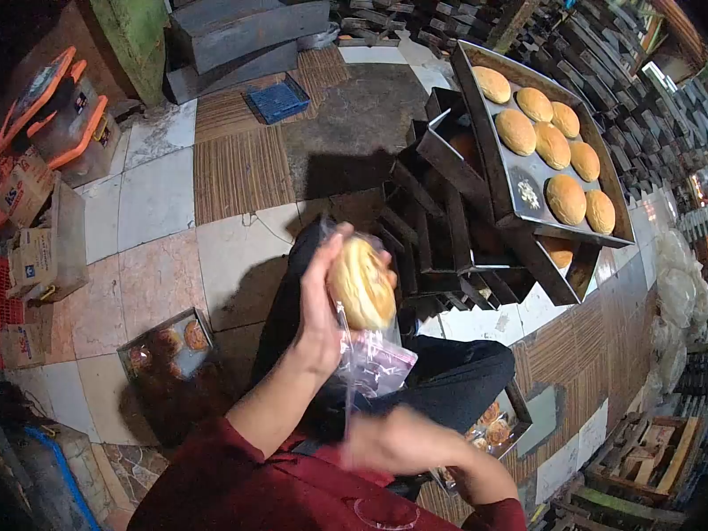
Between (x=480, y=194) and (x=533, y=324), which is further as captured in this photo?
(x=533, y=324)

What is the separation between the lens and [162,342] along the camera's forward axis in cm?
74.6

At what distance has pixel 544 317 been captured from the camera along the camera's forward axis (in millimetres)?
1021

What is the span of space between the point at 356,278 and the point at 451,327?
83.4 cm

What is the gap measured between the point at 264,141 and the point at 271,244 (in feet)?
1.481

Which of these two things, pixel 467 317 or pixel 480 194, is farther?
pixel 467 317

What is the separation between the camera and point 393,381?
0.514 m

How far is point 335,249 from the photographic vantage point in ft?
0.842

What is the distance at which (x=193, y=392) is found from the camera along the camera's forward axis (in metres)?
0.739

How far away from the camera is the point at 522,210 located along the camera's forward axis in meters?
0.357

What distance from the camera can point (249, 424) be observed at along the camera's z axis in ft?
0.852

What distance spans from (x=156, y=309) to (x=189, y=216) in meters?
0.365

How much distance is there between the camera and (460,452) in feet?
0.739

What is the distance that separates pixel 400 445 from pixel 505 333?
38.15 inches

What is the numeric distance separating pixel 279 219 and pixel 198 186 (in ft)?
1.219

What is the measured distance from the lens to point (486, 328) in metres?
0.977

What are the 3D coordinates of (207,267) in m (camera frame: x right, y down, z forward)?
(-0.517, 0.007, 0.857)

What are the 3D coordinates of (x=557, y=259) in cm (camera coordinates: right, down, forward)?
(37.9, -1.2, 40.2)

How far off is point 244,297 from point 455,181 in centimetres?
74.3

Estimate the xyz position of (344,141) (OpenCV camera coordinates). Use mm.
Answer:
(-40, -511, 1042)
